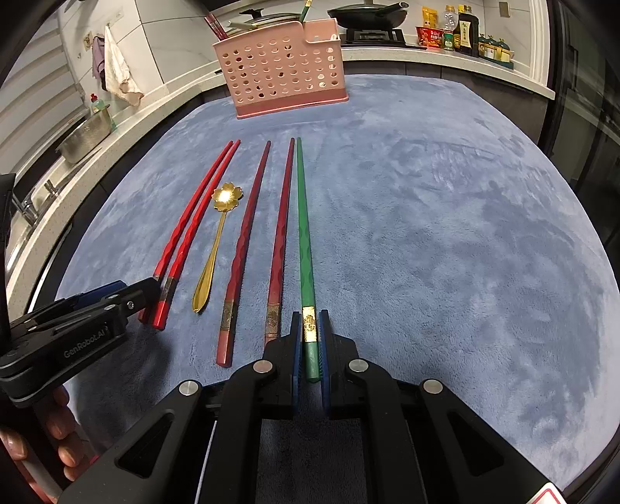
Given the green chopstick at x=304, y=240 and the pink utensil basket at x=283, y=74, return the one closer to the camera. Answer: The green chopstick
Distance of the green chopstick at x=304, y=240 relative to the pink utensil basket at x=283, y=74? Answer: 287 mm
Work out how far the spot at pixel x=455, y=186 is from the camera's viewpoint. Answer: 167 mm
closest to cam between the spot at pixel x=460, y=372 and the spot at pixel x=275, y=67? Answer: The spot at pixel x=460, y=372
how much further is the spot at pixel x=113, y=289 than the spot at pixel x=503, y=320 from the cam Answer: 50 mm
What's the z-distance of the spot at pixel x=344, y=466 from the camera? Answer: 79 mm
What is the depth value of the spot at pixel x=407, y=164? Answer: 191 mm
